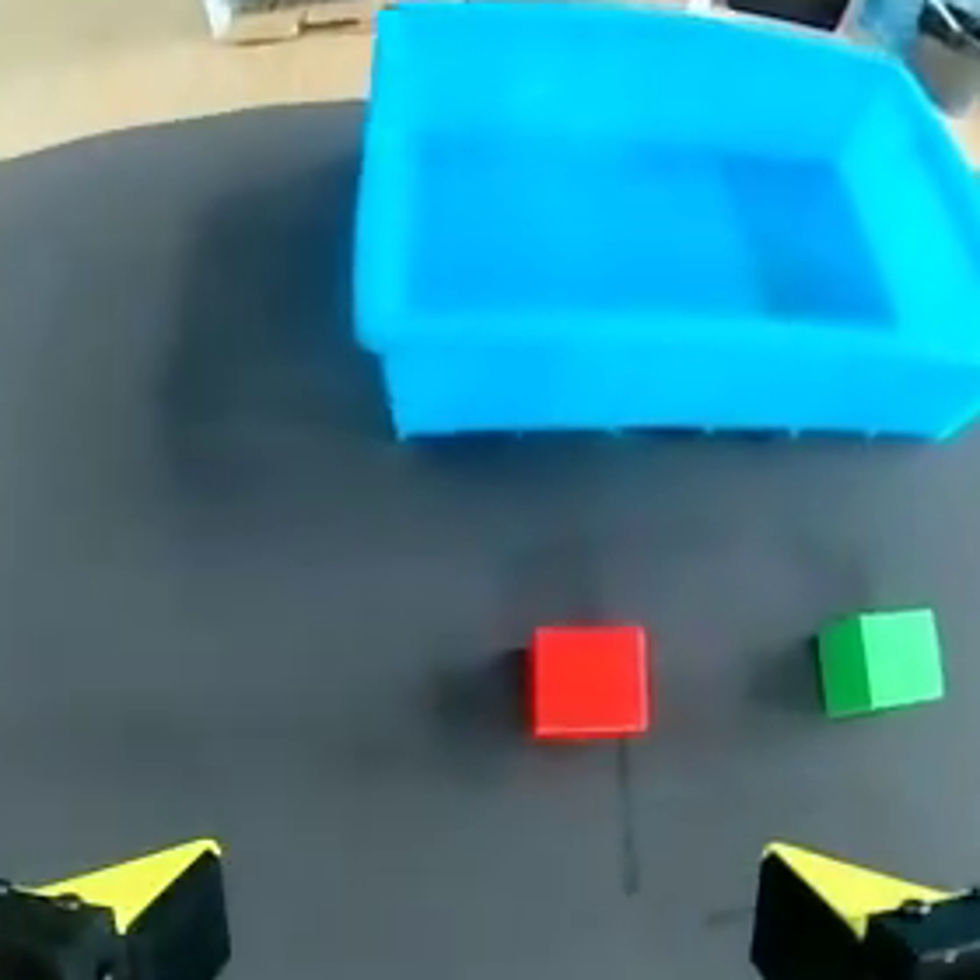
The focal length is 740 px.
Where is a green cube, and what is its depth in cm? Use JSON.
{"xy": [876, 659], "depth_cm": 20.1}
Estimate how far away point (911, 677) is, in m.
0.20
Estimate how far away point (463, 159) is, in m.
0.27
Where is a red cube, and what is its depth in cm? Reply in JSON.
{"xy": [589, 680], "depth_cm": 19.8}
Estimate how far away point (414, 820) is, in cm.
21.3
